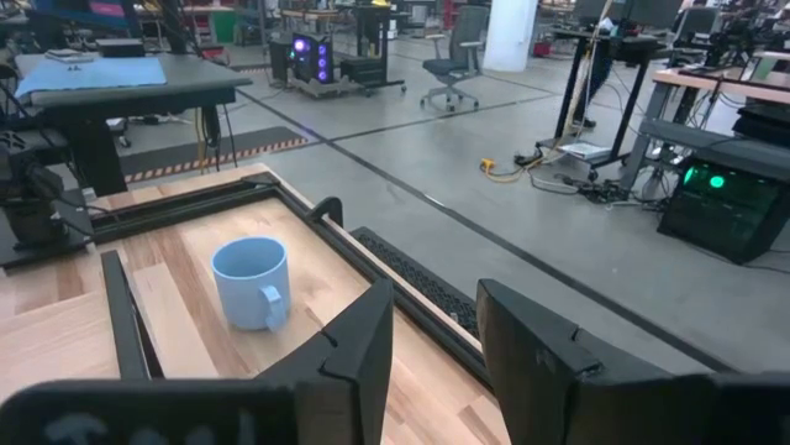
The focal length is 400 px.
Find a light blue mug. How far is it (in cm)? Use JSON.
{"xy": [251, 260], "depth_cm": 50.9}
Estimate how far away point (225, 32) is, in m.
5.47
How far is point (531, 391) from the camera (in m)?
0.07
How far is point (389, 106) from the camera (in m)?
4.41
